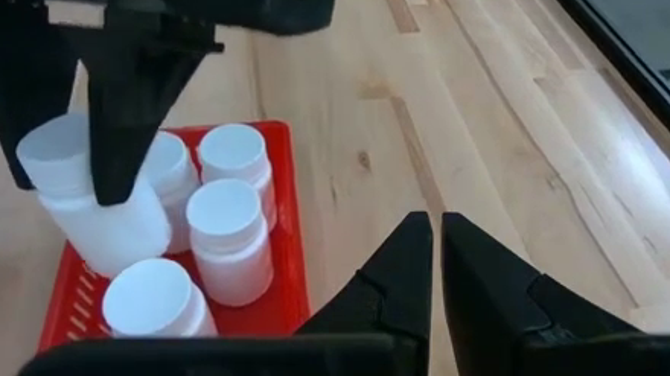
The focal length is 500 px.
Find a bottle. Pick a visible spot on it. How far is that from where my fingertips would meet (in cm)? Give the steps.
Where the fingertips would meet: at (447, 236), depth: about 10.9 cm
Bottle: at (119, 233), depth: about 22.0 cm
Forward = object depth - fingertip depth = 22.0 - 10.9 = 11.1 cm
Right of the fingertips: about -13.6 cm
Down from the fingertips: about 1.8 cm
Total distance = sqrt(forward^2 + right^2 + down^2) = sqrt(11.1^2 + (-13.6)^2 + 1.8^2) = 17.6 cm
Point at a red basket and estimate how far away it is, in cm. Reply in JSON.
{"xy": [277, 311], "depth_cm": 28.4}
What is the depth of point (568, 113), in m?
0.446
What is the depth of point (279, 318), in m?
0.281
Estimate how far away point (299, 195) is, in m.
0.349
